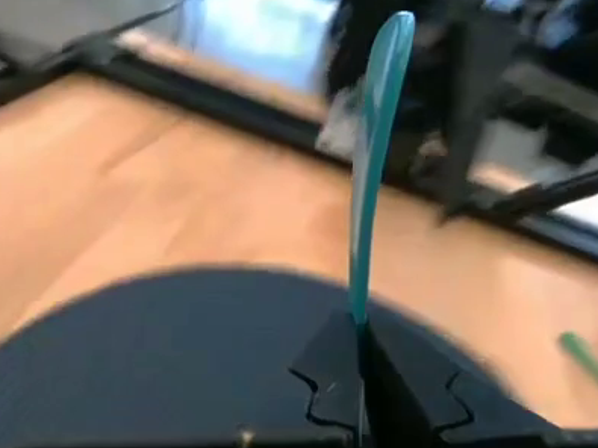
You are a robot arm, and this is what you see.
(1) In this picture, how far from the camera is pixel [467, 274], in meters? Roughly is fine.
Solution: I'd estimate 0.45 meters.
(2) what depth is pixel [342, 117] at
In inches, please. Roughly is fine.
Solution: 23 inches, roughly.
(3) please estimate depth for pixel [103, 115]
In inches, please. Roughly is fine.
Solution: It's roughly 19 inches from the lens.
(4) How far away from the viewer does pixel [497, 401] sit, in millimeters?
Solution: It's 63 millimeters away.
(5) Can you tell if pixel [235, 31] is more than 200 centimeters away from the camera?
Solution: Yes
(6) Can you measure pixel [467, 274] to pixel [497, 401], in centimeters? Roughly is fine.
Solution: Straight line: 41 centimeters.
